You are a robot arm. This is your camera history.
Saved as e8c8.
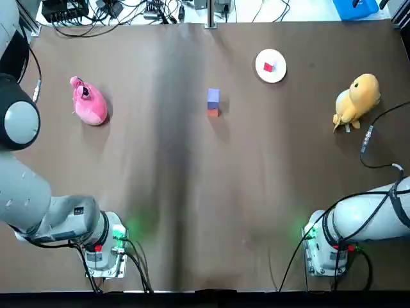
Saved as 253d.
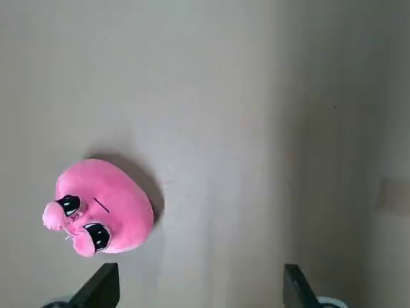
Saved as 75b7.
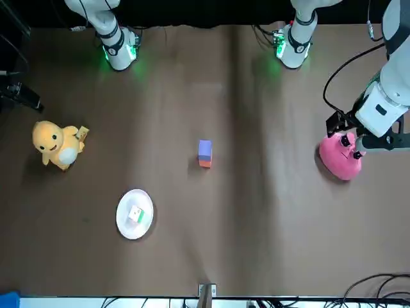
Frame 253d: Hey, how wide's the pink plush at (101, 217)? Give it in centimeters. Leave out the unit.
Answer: 19.5
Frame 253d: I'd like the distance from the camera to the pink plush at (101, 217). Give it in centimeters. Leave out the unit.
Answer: 47.0
